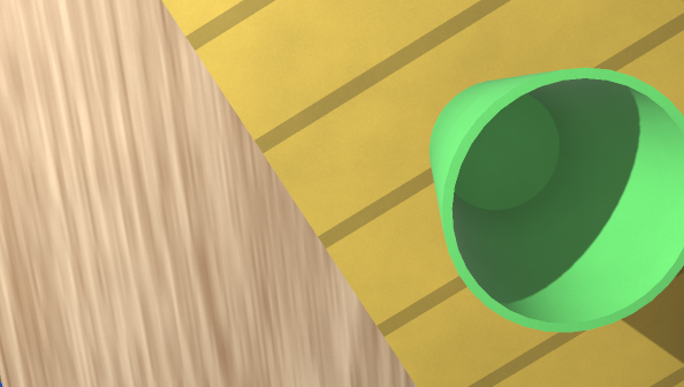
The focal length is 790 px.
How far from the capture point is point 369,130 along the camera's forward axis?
1.035 ft

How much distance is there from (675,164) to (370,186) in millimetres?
123

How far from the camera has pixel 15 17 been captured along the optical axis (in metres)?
0.299

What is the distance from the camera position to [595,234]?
0.274m

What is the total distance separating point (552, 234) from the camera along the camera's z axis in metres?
0.291

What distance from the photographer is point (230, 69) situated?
12.09 inches

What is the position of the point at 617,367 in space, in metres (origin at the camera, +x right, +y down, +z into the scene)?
(0.123, 0.078, 0.346)

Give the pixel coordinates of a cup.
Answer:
(567,195)

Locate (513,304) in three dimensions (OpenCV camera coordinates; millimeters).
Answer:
(52, 34, 239)

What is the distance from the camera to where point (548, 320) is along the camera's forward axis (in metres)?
0.237

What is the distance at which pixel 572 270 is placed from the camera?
26.5 centimetres

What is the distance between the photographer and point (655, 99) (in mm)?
222
